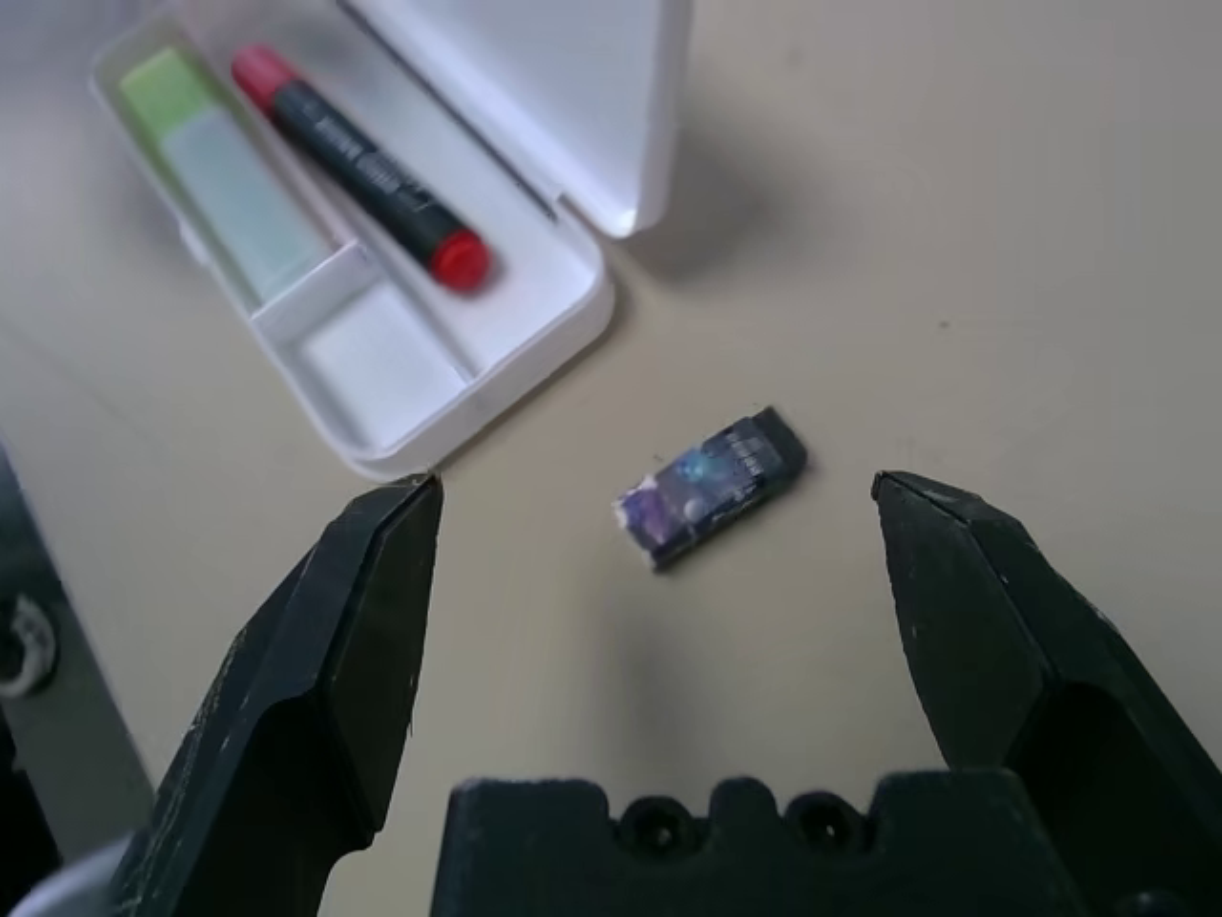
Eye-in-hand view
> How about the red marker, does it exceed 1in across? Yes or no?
no
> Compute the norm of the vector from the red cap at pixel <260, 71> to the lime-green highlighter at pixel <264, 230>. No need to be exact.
about 2in
